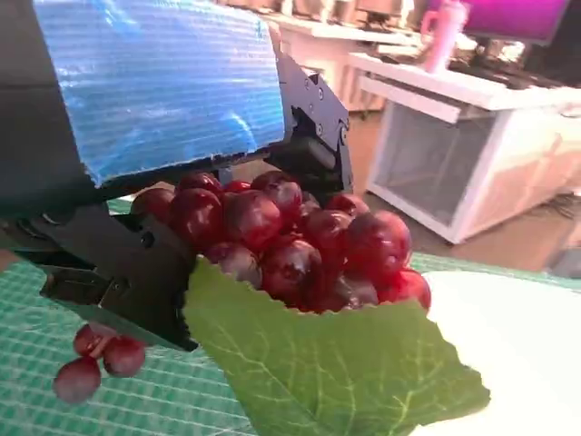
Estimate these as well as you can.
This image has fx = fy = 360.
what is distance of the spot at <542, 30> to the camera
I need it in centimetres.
The camera is 163.8 cm from the spot at <542, 30>.

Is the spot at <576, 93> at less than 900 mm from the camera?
No.

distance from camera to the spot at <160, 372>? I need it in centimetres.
Its depth is about 24.1 cm.

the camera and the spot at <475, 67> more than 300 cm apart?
No.

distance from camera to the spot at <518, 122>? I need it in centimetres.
Its depth is about 161.1 cm.

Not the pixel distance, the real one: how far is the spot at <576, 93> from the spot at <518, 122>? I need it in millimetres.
Estimated: 487 mm.

